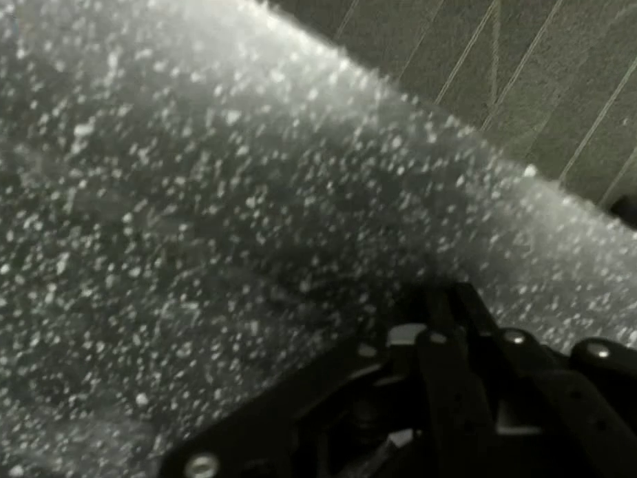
How long would a straight line from the point at (441, 200) to the point at (606, 470) be? Answer in cm.
=> 10.1 cm
Is it more than 10 cm from the camera to the point at (116, 193)?
=> yes
Camera distance of the point at (243, 91)? Answer in cm.
=> 15.4 cm
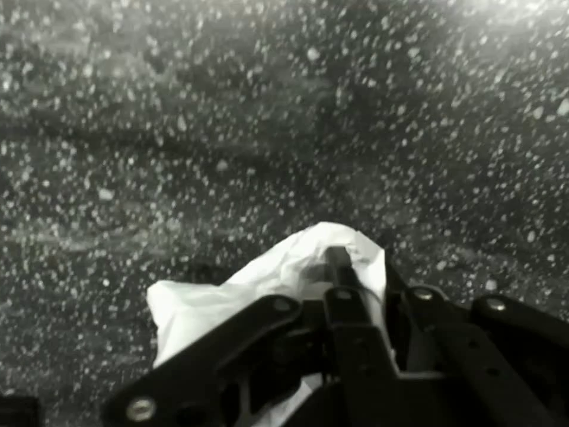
How long would a straight line from the point at (130, 239) to the point at (463, 123) be? Answer in cm.
=> 13.4 cm
Is it more than 11 cm from the camera to the point at (296, 159)?
=> yes
Camera distance of the point at (130, 239)? Answer in cm.
=> 17.3 cm
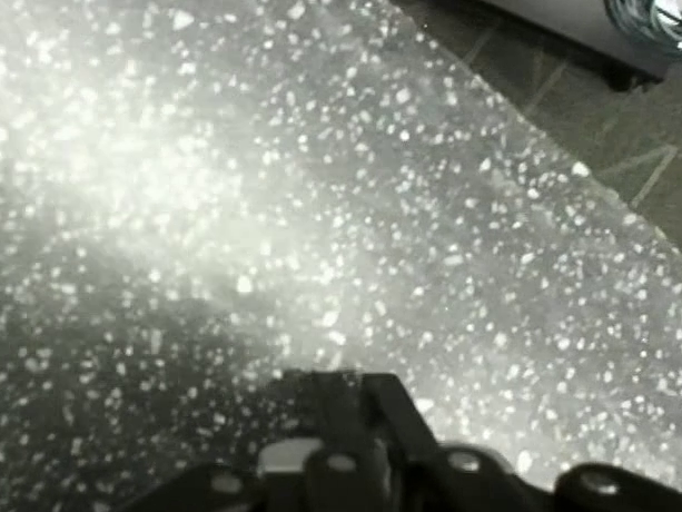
How long would a straight line from the point at (606, 216) to the point at (368, 332) be? Answer in cm.
=> 6.2 cm
Is it more than 9.1 cm from the camera to the point at (643, 391)?
=> yes
Camera distance of the point at (606, 216)? Answer in cm.
=> 19.9 cm
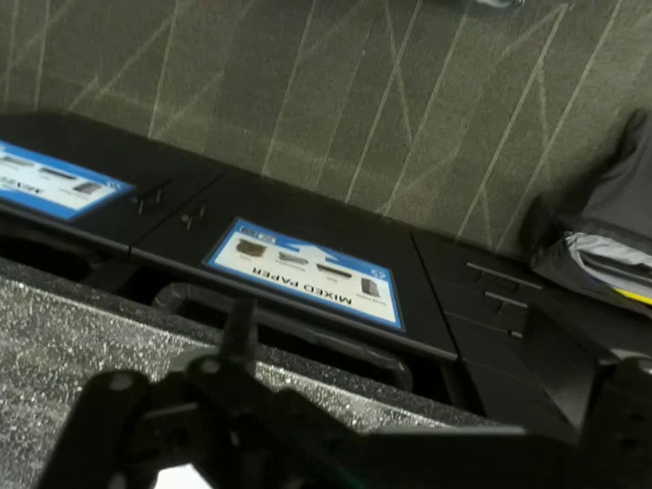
How long would a straight line from the point at (556, 260) to the point at (471, 322) be? Answer in cm.
=> 45.8 cm
Is it more than 200 cm from the camera to the point at (80, 109)?
=> no
Camera distance of the point at (70, 68)? Answer in cm.
=> 121.5 cm
